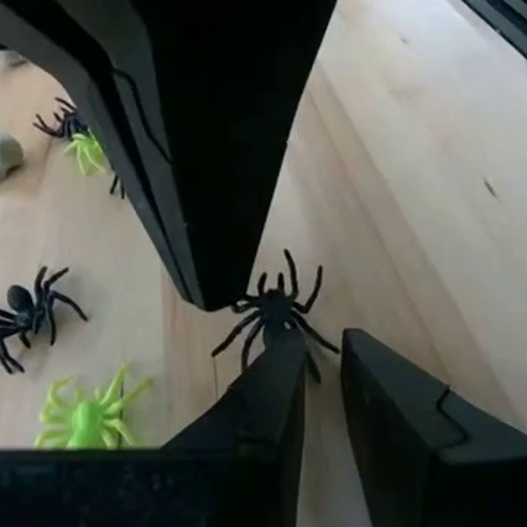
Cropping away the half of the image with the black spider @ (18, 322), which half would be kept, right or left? right
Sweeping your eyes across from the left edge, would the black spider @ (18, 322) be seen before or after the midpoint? before
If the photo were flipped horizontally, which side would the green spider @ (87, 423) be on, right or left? right
